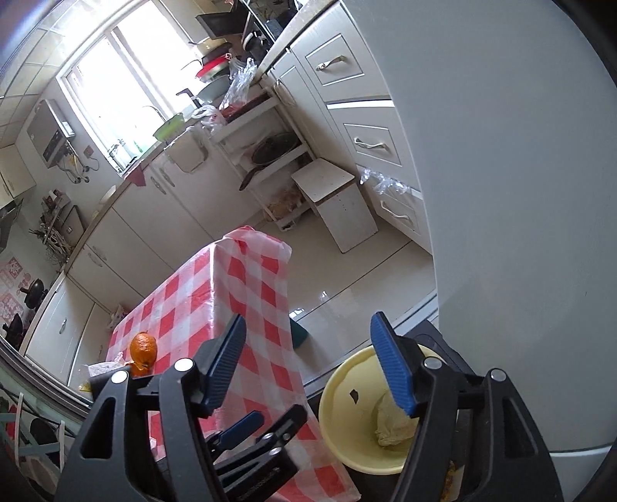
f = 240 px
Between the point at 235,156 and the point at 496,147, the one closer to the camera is the point at 496,147.
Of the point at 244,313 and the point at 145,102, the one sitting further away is the point at 145,102.
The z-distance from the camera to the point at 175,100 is 129cm.
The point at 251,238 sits 65cm from the camera.
